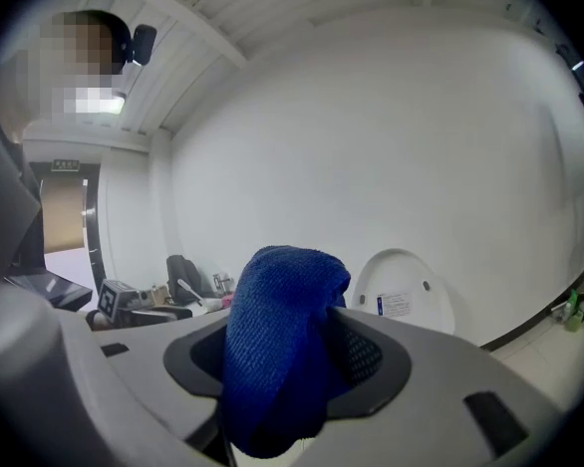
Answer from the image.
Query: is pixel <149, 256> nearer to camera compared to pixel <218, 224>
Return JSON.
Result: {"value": false}
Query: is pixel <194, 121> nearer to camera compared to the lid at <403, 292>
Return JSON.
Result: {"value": false}
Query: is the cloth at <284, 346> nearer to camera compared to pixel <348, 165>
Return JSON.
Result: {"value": true}
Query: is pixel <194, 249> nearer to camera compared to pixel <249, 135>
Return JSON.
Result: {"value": false}
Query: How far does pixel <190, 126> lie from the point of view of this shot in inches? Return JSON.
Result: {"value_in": 52.2}
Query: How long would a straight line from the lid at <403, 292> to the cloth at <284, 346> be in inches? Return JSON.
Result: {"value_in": 27.2}
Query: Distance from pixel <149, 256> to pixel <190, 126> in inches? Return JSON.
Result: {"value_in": 63.3}
